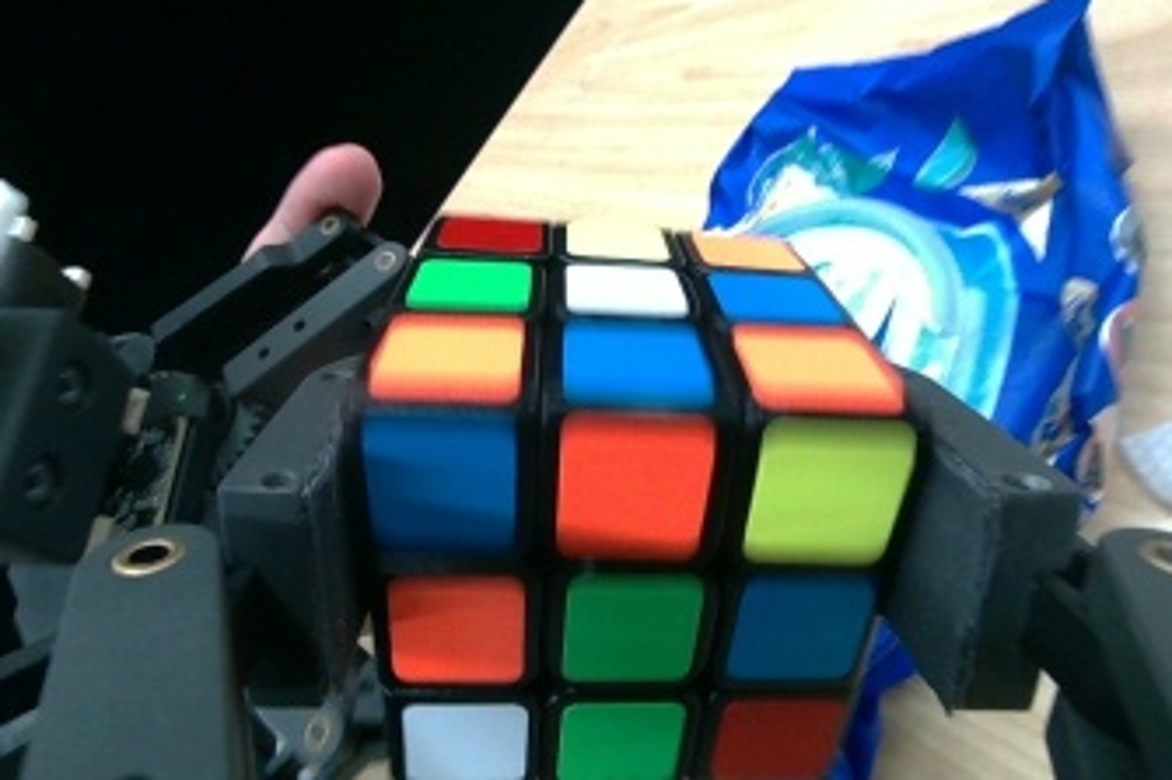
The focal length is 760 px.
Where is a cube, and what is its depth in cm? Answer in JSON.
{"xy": [631, 519], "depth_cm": 8.0}
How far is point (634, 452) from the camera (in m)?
0.077
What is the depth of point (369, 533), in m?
0.081
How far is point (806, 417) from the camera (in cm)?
7.6
